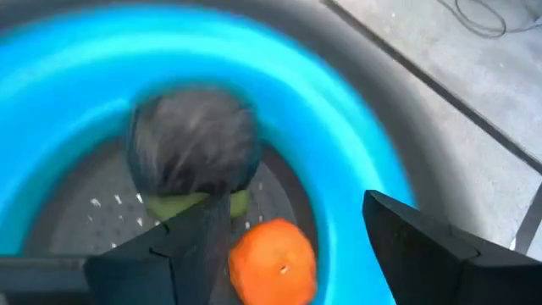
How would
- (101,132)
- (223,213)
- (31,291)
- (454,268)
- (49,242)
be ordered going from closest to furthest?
(31,291), (454,268), (223,213), (49,242), (101,132)

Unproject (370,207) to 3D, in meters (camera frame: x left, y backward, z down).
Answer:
(-0.036, -0.101, 0.019)

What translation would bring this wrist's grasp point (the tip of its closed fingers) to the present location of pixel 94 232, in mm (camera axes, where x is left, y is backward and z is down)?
(101, -32, 21)

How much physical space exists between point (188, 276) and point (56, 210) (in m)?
0.12

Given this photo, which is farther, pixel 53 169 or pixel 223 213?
pixel 53 169

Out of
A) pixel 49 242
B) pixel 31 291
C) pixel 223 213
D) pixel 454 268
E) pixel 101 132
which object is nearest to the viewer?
pixel 31 291

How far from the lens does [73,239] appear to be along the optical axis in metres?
0.14

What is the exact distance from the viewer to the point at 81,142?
0.16 m

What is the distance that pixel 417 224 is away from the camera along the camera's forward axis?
0.08 metres

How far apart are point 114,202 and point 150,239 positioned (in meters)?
0.10

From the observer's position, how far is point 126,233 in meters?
0.14

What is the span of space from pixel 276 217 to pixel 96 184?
0.332ft

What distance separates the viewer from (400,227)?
8.1 cm

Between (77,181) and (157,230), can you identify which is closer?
(157,230)

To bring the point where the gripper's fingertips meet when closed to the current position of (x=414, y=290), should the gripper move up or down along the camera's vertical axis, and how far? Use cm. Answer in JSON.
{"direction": "down", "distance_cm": 1.8}

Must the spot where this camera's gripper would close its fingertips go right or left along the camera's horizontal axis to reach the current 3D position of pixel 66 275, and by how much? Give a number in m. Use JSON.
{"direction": "left", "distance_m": 0.038}

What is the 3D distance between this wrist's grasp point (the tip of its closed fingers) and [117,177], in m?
0.11

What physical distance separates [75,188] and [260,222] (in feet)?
0.33

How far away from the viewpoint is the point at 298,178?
0.18 m

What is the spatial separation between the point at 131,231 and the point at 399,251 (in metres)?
0.13

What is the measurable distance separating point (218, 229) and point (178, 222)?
1.8 cm

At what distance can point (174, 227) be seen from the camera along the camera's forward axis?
7.3 centimetres

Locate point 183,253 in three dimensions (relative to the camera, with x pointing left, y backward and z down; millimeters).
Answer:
(21, -65, 23)

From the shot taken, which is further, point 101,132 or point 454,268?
point 101,132

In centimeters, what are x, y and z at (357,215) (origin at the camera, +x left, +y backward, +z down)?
(-5.3, -16.9, 3.7)

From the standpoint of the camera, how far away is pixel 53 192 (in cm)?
14.6

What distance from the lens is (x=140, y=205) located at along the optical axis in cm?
15.0
